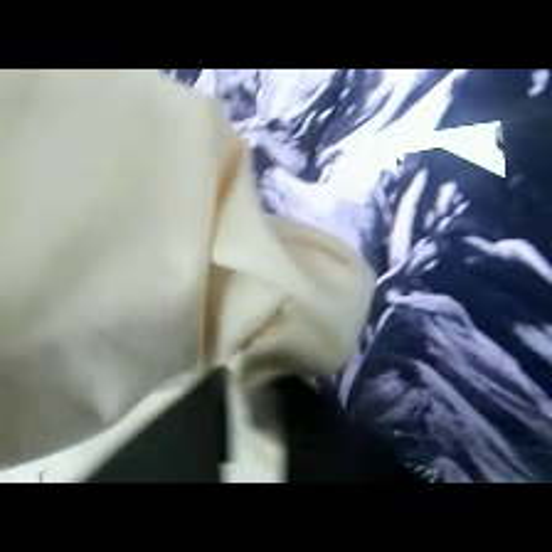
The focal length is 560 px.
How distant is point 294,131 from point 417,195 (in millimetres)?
40

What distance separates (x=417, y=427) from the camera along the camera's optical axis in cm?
18.5

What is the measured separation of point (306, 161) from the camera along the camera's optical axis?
0.165 m

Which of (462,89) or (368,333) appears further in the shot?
(368,333)

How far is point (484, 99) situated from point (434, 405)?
9.2 cm

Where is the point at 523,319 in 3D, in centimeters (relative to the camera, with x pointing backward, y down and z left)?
(-14.9, 0.3, -7.4)

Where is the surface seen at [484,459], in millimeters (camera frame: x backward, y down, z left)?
(-176, 47, -75)

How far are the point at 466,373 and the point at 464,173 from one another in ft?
0.195

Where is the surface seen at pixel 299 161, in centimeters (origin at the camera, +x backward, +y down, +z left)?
(-16.6, -4.3, -1.7)

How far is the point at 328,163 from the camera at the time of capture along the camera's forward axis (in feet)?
0.528

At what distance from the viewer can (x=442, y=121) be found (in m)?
0.138

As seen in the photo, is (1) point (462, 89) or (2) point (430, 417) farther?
(2) point (430, 417)

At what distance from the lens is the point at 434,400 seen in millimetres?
177

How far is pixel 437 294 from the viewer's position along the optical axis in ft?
0.526

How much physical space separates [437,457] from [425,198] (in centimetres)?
8.8

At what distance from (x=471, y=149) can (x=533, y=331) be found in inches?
2.01

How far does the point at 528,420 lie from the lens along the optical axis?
16.2 cm

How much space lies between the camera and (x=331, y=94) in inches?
5.96

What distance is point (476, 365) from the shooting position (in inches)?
6.43

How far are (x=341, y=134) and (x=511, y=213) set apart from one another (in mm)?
48
